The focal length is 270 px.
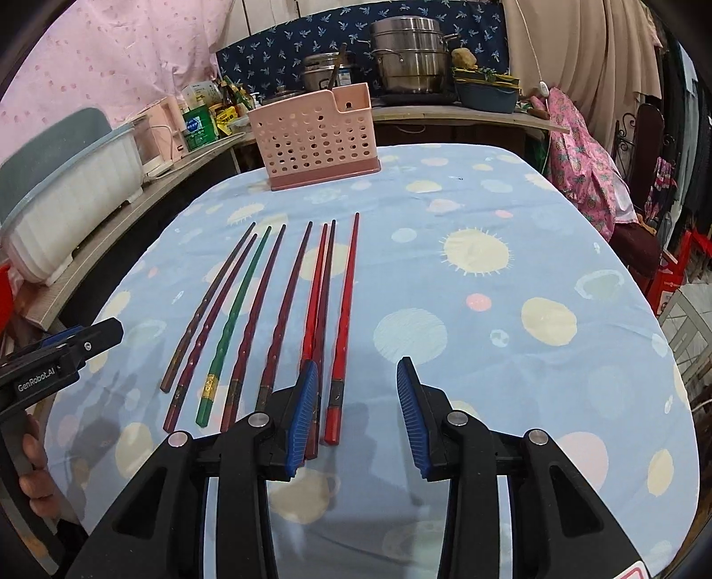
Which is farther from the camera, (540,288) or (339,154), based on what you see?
(339,154)

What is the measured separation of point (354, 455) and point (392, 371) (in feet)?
0.184

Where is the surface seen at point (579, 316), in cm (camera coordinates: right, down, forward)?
(16.9, 1.3, 16.0)

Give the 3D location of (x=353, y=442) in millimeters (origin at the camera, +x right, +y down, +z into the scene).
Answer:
(-2, 78, 137)

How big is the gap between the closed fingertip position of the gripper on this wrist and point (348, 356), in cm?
5.0

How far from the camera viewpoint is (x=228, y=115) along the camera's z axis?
0.925m

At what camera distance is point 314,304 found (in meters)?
0.210

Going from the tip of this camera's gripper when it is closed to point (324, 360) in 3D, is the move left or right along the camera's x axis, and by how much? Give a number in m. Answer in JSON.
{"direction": "left", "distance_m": 0.023}

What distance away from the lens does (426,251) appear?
0.239 m

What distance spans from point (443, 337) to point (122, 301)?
0.403 m

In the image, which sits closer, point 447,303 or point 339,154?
point 447,303

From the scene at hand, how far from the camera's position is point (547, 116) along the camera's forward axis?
641 millimetres

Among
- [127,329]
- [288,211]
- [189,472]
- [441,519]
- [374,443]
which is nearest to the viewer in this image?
[189,472]

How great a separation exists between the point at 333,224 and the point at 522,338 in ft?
0.717

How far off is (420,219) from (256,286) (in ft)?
0.582

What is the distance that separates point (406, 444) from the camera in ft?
0.431

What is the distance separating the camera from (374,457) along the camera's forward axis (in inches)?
5.08

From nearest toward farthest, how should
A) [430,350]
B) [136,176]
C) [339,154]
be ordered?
[430,350]
[339,154]
[136,176]

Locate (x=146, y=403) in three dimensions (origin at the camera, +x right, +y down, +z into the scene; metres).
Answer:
(-0.177, 0.087, 0.169)

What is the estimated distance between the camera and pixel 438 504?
0.105 meters

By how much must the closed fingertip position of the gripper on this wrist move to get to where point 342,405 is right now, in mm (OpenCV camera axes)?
(-10, 26, 25)

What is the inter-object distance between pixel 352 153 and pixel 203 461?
418 millimetres

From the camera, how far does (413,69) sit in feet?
2.276

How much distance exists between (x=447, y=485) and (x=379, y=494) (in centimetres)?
3.5

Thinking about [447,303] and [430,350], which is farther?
[447,303]

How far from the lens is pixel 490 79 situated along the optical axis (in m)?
0.568

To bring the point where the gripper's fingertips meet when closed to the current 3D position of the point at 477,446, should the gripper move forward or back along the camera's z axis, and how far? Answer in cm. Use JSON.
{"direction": "back", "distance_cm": 6.5}
